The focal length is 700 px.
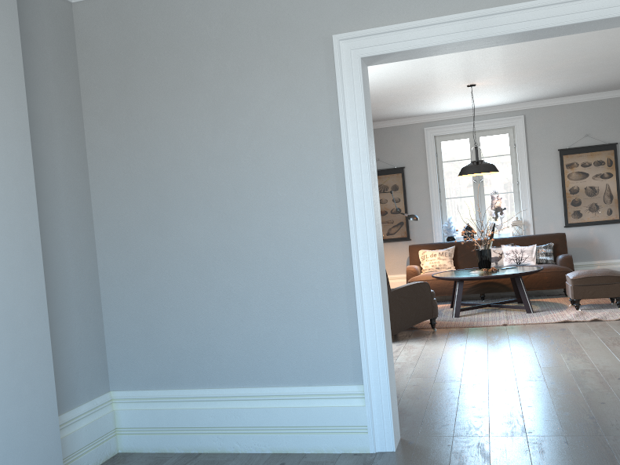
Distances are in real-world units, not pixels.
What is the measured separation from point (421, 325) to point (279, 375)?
165 inches

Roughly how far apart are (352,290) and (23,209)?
5.54ft

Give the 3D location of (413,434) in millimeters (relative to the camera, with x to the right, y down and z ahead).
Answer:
(581, 1138, 3930)

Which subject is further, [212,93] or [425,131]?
[425,131]

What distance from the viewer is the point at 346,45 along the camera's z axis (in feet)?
12.0

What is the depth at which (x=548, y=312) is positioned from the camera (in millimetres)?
7939

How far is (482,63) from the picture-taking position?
733 centimetres

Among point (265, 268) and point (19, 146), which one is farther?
point (265, 268)

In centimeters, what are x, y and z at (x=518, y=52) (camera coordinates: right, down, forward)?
(204, -177, 694)

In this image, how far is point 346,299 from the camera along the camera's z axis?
3.71 metres

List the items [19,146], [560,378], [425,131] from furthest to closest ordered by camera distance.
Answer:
[425,131]
[560,378]
[19,146]

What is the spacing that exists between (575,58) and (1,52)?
20.5 feet

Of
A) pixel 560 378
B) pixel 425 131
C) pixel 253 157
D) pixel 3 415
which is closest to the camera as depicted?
pixel 3 415

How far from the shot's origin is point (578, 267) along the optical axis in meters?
10.2

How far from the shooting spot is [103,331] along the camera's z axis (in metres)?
4.06

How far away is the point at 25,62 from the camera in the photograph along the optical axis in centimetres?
357

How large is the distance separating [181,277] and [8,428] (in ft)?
4.51

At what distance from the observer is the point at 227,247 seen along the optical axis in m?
3.86

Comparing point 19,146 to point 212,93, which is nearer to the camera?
point 19,146

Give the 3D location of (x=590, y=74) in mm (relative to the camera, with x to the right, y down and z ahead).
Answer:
(3377, -1900, 8580)

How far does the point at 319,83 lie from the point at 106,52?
50.6 inches

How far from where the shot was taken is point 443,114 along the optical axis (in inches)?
417

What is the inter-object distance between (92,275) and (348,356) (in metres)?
1.56
